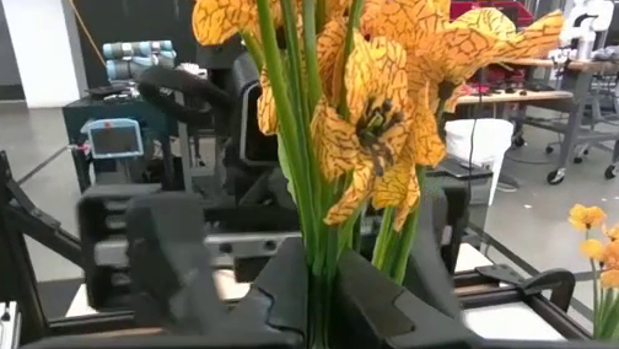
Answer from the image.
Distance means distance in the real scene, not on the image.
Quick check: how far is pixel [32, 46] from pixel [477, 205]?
About 4709 millimeters
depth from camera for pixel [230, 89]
About 227 millimeters
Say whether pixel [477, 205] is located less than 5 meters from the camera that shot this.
Yes
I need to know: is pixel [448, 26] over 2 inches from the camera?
Yes
